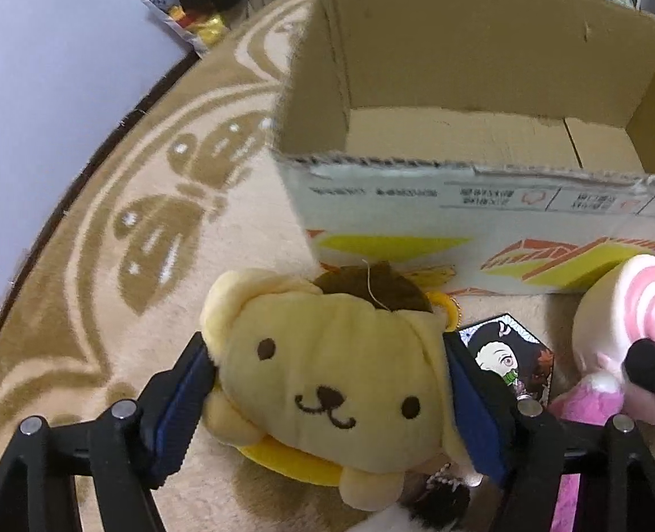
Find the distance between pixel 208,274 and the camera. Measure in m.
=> 0.207 m
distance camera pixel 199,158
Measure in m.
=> 0.272 m
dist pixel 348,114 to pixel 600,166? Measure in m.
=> 0.192 m
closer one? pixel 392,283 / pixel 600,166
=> pixel 392,283
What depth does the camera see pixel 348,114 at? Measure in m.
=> 0.232 m
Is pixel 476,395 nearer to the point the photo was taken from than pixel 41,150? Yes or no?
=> yes
